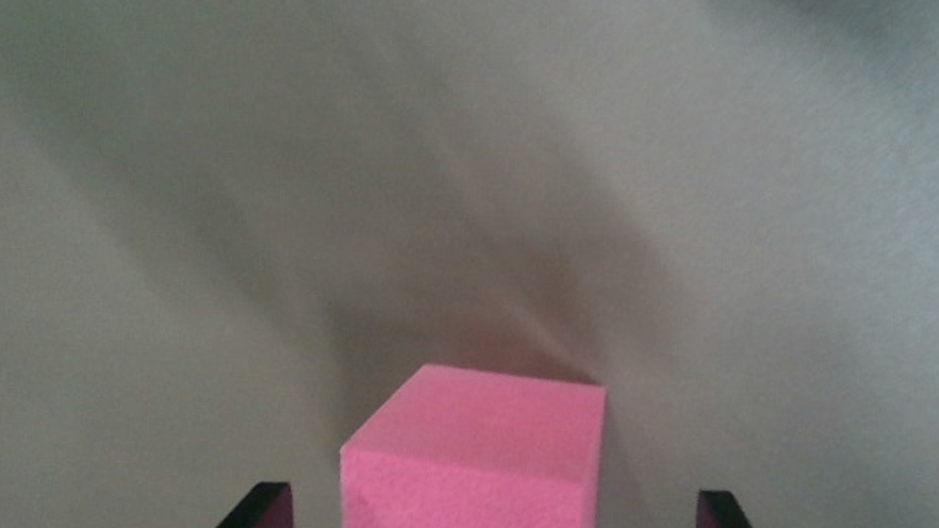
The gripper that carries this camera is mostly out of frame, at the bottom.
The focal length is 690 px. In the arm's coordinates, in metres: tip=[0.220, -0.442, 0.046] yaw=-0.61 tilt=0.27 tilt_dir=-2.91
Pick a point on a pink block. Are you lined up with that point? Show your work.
Pink block: at (468, 479)
Where the gripper would land: (495, 524)
Offset right in the picture: about -0.001 m
Offset up in the picture: about 0.021 m
Picture right, in the arm's axes = (cos(yaw), sin(yaw)) = (cos(-0.61), sin(-0.61)) = (0.820, -0.573)
Picture up, in the arm's axes = (-sin(yaw), cos(yaw)) = (0.573, 0.820)
Move = offset right * picture right + offset up * picture up = -0.001 * (0.820, -0.573) + 0.021 * (0.573, 0.820) = (0.011, 0.018) m
Target = tip + move = (0.220, -0.442) + (0.011, 0.018) = (0.231, -0.424) m
Distance to move = sqrt(0.011^2 + 0.018^2) = 0.021 m
Lined up (within 0.02 m)? 0.021 >= 0.02, so no
